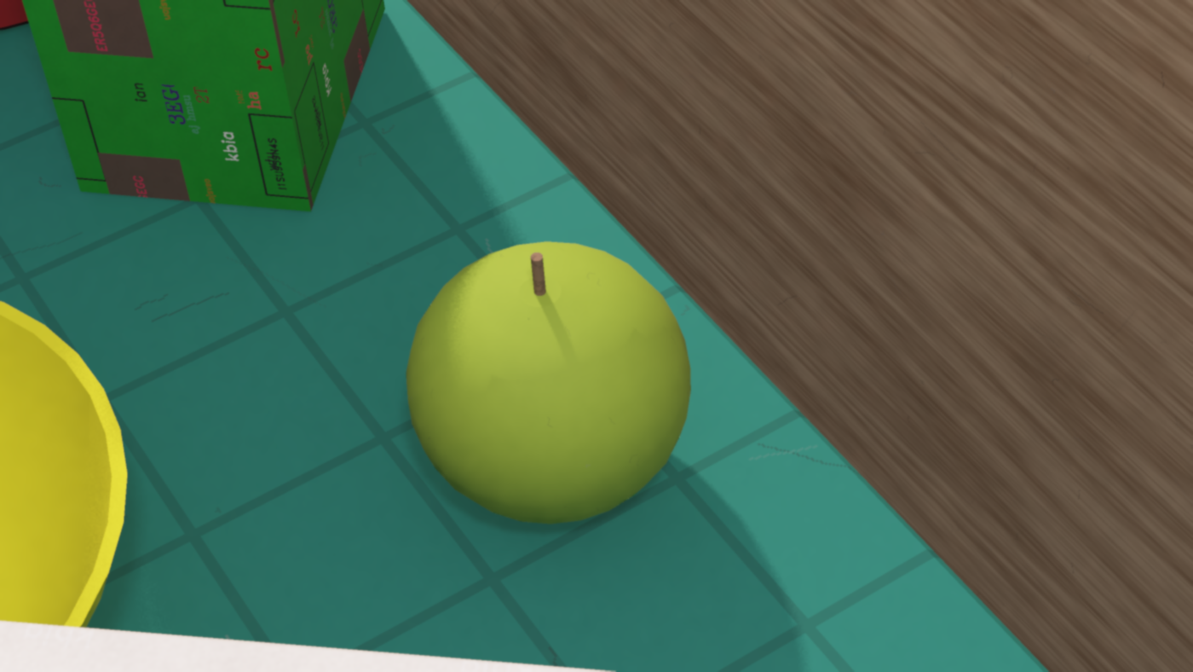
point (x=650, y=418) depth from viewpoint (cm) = 45.1
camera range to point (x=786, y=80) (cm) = 96.5
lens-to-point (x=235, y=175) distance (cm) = 54.4
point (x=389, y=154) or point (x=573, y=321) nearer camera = point (x=573, y=321)
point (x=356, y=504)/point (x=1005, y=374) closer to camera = point (x=356, y=504)
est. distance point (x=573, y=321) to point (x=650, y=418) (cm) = 2.6
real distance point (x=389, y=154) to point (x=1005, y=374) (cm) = 41.8
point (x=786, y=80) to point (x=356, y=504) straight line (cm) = 51.9
